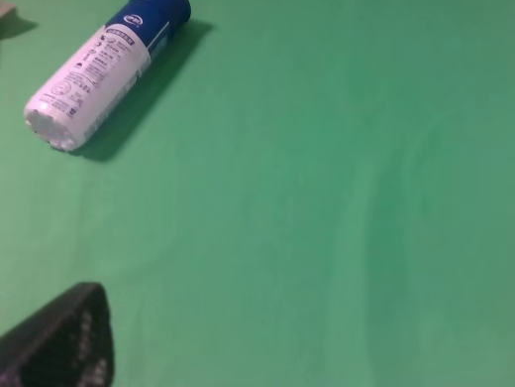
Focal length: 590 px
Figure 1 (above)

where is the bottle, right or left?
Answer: left
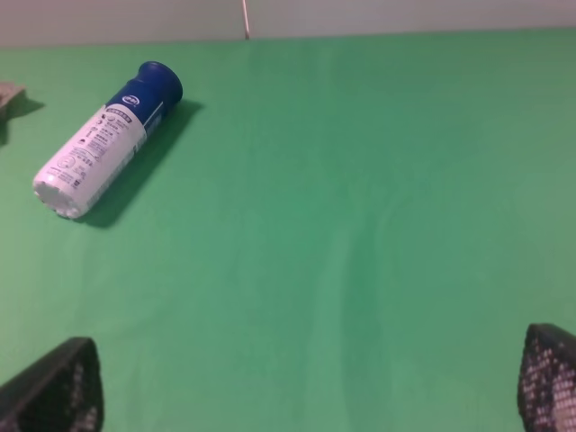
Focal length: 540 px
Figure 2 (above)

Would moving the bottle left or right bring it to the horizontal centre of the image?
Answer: right
